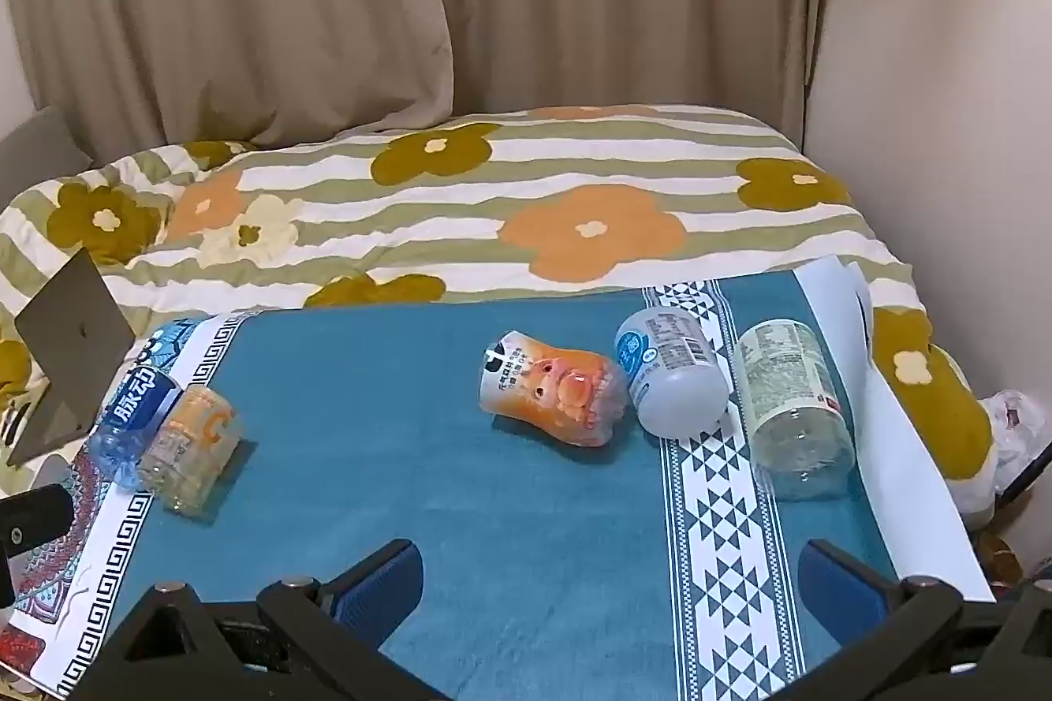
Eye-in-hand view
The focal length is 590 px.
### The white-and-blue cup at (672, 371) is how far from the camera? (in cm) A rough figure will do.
approx. 36 centimeters

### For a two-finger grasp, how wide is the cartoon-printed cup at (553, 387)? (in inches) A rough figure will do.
approx. 2 inches

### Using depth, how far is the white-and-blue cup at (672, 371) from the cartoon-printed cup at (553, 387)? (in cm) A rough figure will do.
approx. 7 centimeters

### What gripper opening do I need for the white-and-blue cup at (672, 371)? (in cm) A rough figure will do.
approx. 6 centimeters

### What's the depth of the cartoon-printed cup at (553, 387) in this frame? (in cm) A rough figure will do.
approx. 36 centimeters

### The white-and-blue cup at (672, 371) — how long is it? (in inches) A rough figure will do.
approx. 4 inches

